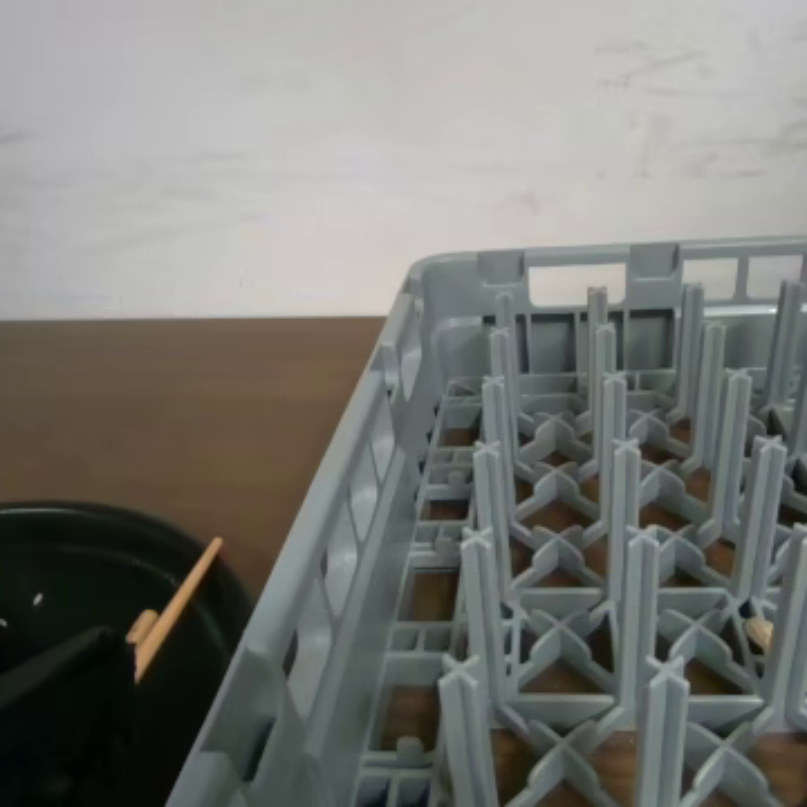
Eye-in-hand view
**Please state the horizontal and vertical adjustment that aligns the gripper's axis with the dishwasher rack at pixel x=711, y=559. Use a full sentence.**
To center the dishwasher rack at pixel x=711, y=559 on the tool axis, the gripper moves 4.2 inches to the right and 5.3 inches down.

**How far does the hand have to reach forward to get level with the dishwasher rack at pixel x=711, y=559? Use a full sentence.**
The forward distance from the fingertips along the gripper's axis to the dishwasher rack at pixel x=711, y=559 is 8.1 inches.

